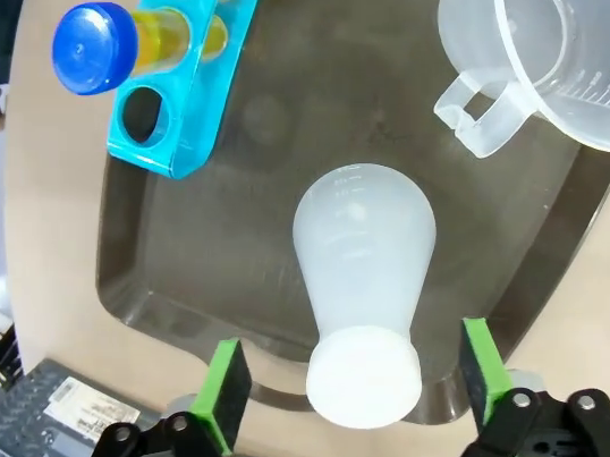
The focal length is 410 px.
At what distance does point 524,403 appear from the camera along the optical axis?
0.087 metres

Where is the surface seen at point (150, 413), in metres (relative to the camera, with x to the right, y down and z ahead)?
(-0.151, 0.179, 0.353)

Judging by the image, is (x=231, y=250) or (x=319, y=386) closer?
(x=319, y=386)

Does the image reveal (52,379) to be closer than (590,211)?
No

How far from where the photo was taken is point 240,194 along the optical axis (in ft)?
0.836

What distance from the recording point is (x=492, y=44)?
11.1 centimetres

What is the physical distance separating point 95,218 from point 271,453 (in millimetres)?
272

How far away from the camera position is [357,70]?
21.6 cm

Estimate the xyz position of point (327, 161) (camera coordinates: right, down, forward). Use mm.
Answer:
(13, -39, 239)

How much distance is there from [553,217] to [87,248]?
336 millimetres

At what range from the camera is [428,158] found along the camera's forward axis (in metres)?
0.230

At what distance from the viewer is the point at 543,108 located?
105 millimetres

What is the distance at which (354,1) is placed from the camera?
7.88 inches

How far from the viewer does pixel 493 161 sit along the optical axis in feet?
0.736

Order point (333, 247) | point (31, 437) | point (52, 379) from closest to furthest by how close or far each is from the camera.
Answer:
1. point (333, 247)
2. point (31, 437)
3. point (52, 379)

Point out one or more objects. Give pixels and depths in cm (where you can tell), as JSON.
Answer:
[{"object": "flask", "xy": [364, 257], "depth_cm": 16.6}, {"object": "beaker", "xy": [561, 45]}, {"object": "tray", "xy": [290, 99], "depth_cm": 22.7}, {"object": "rack", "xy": [180, 119], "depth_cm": 18.2}]

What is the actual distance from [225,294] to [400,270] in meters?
0.158

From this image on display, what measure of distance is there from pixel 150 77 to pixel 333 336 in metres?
0.139
